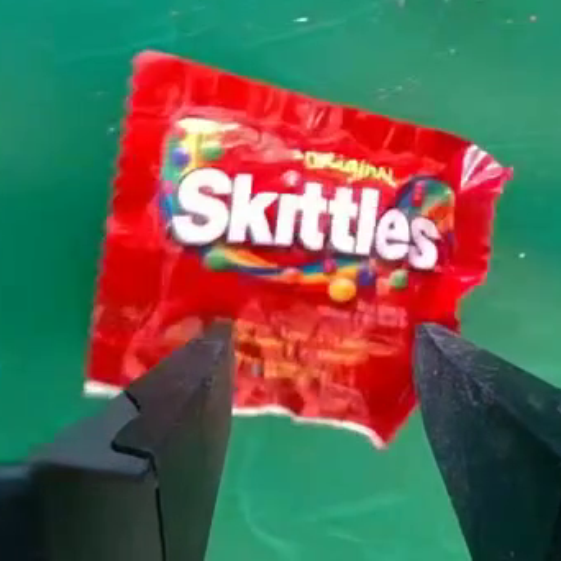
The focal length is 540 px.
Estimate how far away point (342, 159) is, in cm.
10.9
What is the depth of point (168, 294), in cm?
11.1
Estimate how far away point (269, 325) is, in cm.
11.3
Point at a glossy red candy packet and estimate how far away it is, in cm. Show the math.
Pixel: (299, 227)
Edge pixels: (108, 220), (472, 286)
Size in the image = √((472 - 108)² + (286 - 220)²) = 370 px
Actual size ≈ 7.8 cm
Depth = focal length · actual size / size in the image = 540 · 7.8 / 370 = 11.4 cm
